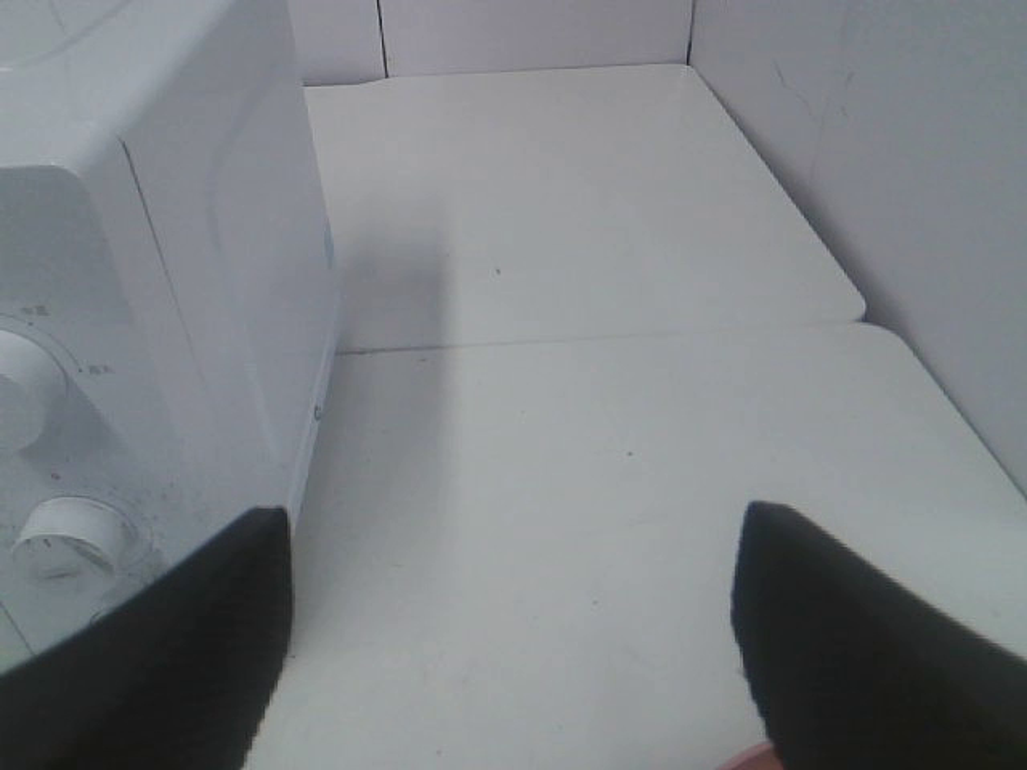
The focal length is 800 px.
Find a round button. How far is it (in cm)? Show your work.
Location: (34, 385)
Edge pixels: (33, 342), (33, 443)
Apparent span = 443 - 342 = 101 px
Physical span ≈ 3.2 cm
Depth = focal length · physical span / apparent span = 800 · 3.2 / 101 = 25.3 cm
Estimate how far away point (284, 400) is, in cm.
41.1
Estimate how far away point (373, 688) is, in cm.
36.6
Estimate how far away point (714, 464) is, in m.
0.477
